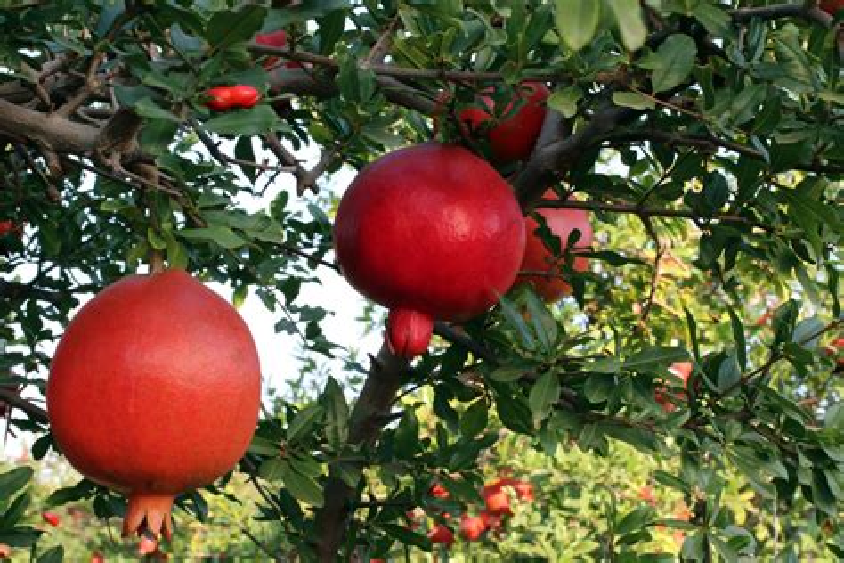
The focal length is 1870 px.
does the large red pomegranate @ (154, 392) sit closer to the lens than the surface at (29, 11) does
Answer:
Yes
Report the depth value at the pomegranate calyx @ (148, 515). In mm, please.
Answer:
841 millimetres from the camera.
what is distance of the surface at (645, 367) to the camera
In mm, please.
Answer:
968 millimetres or so.
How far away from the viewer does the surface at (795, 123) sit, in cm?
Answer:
Estimated at 94.4 centimetres.
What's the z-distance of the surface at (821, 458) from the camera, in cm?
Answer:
102.9 centimetres from the camera.
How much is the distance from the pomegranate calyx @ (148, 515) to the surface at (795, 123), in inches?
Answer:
Close to 14.8 inches.
